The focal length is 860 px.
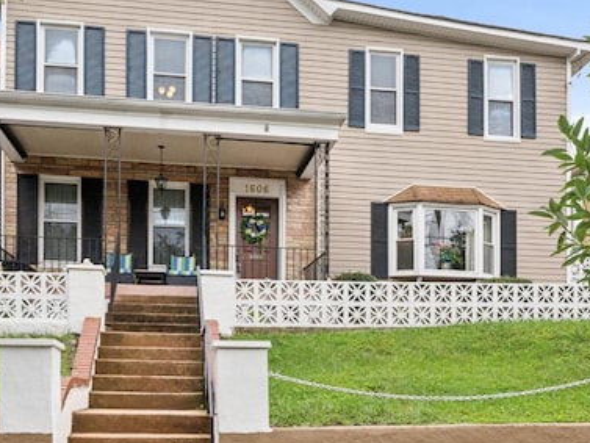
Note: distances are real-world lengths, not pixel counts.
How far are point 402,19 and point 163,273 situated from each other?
7378 millimetres

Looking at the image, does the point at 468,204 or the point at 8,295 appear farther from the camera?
the point at 468,204

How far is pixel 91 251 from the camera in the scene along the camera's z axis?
56.2 feet

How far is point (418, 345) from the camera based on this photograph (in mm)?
13068

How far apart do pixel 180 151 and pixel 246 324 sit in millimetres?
4434

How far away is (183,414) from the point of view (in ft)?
28.1

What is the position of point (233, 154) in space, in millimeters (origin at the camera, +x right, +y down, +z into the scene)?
(-1204, -1331, 17006)

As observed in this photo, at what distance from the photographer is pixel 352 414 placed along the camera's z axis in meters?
8.21

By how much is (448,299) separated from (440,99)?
532 cm

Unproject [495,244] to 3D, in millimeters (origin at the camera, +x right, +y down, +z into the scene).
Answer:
(4249, 494, 18348)

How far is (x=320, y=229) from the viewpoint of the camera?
18149mm

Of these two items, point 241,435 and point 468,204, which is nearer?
point 241,435

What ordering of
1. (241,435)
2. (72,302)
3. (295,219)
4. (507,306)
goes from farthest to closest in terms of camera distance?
(295,219) > (507,306) > (72,302) > (241,435)

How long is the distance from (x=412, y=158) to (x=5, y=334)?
9383mm

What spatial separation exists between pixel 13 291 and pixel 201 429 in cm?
582

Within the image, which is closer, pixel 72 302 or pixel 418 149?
pixel 72 302

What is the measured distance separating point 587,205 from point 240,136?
35.7 ft

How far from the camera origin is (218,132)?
15.1m

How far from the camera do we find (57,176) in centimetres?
1715

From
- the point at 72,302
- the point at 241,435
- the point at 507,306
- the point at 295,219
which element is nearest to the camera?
the point at 241,435

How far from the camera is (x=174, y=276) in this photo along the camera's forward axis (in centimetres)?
1614

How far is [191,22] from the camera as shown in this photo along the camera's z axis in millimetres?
17621

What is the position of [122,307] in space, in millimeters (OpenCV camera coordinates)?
(-2552, 1272, 12875)
